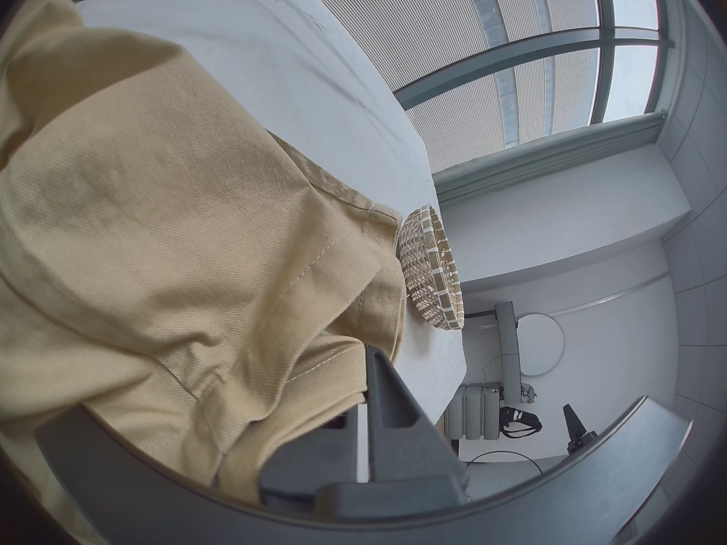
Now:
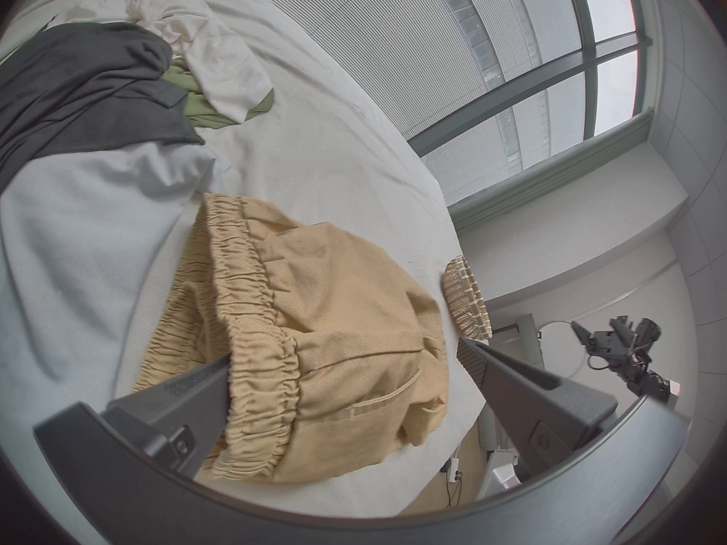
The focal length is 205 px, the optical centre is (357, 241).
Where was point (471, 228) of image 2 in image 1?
[458, 201]
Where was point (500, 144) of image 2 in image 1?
[498, 111]
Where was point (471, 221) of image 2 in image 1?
[458, 193]
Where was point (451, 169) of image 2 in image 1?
[440, 128]
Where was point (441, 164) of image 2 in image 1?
[428, 121]
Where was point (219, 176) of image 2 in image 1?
out of view
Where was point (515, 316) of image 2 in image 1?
[494, 302]
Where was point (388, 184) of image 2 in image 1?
[322, 87]
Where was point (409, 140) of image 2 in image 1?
[395, 89]
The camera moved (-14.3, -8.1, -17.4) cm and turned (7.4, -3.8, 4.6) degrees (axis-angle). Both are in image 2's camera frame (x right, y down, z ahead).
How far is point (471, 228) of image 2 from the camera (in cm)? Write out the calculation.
Match in image 1: (458, 201)
Lens distortion: too large to triangulate
Estimated depth: about 194.8 cm
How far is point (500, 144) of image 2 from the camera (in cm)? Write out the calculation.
Match in image 1: (498, 111)
Lens distortion: too large to triangulate
Estimated depth: about 127.5 cm
